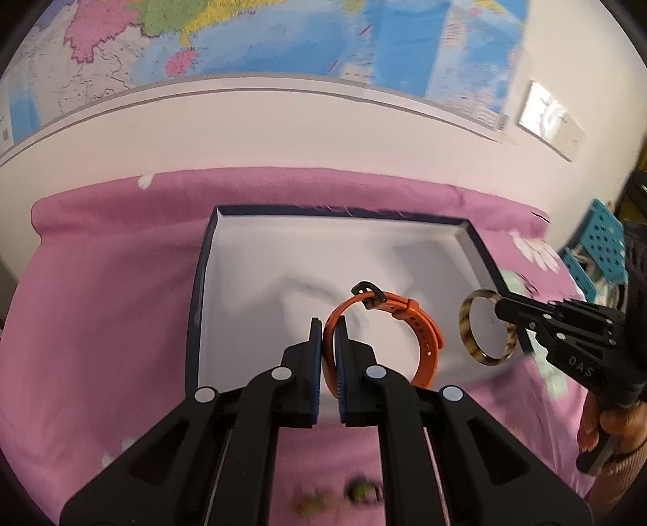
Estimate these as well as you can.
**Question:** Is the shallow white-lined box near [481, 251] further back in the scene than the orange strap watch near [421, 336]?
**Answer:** Yep

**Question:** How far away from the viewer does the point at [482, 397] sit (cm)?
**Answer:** The depth is 16.7 cm.

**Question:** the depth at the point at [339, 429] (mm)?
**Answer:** Close to 145 mm.

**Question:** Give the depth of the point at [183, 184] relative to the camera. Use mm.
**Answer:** About 246 mm from the camera.

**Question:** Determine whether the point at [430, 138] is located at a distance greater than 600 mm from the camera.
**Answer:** Nope

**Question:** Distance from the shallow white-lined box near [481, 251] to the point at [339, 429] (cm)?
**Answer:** 24.8 cm

